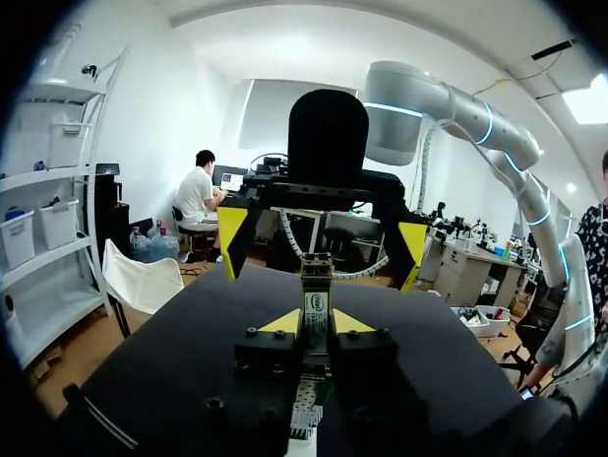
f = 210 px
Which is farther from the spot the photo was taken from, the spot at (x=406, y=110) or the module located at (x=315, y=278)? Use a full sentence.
Of the spot at (x=406, y=110) and the module located at (x=315, y=278), the more remote from the camera is the spot at (x=406, y=110).
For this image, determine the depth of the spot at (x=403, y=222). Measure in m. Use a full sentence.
The spot at (x=403, y=222) sits 0.114 m from the camera.
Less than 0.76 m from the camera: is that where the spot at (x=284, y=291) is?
yes
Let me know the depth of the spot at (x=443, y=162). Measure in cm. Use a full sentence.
In this image, the depth of the spot at (x=443, y=162) is roughly 240.4 cm.
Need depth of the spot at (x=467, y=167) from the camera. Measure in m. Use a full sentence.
The distance between the lens and the spot at (x=467, y=167) is 2.305 m.
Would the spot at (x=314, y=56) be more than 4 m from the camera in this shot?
no
